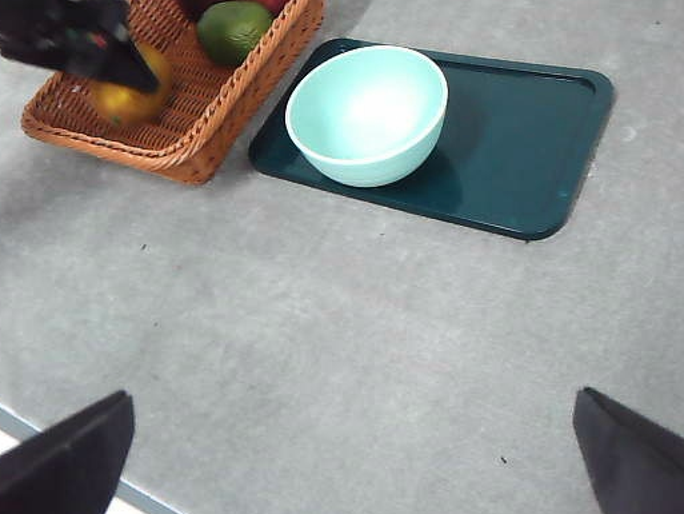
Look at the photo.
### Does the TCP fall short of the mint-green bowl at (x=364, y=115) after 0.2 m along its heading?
Yes

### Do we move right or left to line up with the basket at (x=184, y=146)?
Left

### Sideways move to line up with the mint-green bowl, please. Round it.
0.01 m right

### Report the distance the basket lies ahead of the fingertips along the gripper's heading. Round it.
Approximately 0.35 m

